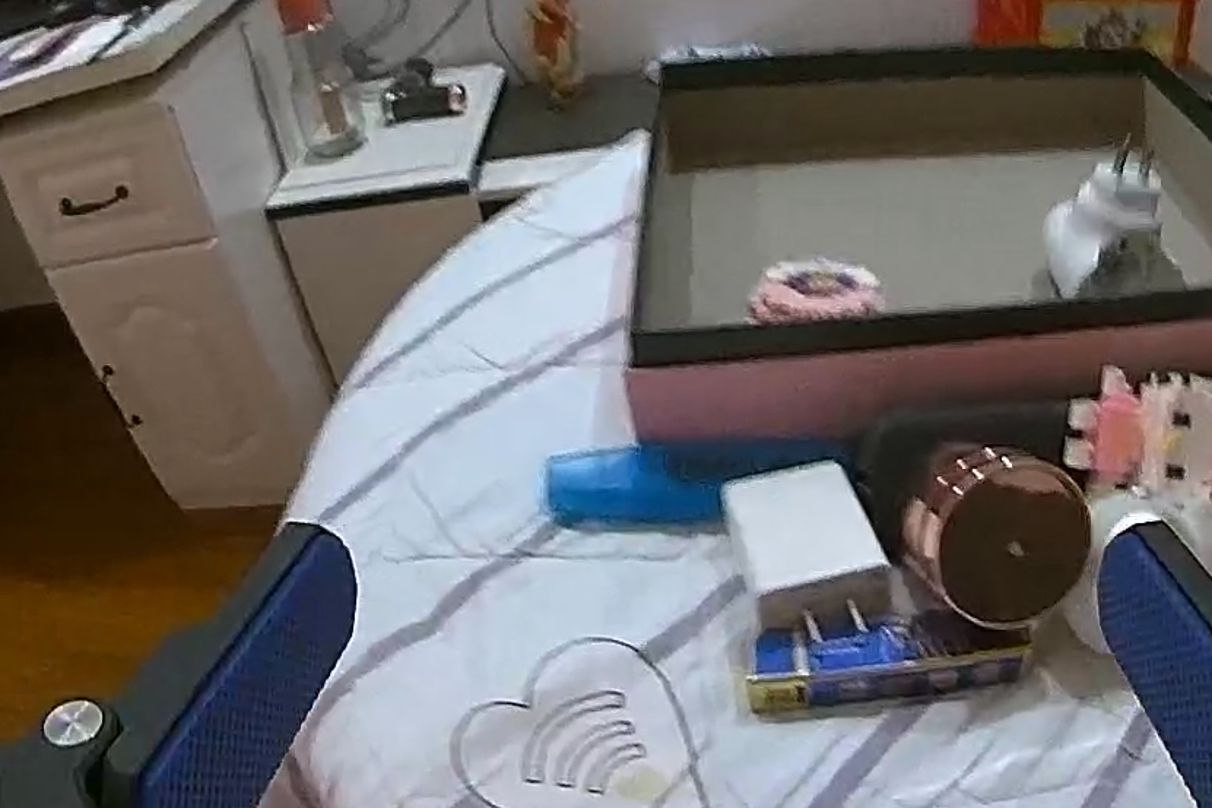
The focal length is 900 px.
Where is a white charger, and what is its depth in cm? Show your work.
Location: (808, 545)
Edge pixels: (736, 562), (873, 532)
Span in pixels = √((873 − 736)² + (562 − 532)²) = 140 px
Real span ≈ 4.0 cm
Depth = focal length × real span ÷ span in pixels = 900 × 4.0 ÷ 140 = 25.7 cm
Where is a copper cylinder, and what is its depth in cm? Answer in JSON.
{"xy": [998, 538], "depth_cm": 20.9}
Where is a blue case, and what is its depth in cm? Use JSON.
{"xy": [633, 487], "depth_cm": 28.3}
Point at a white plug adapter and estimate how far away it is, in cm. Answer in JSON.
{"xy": [1100, 216], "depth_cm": 32.9}
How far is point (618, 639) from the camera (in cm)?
24.5
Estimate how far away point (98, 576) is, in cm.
110.0
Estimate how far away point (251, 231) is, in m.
1.060
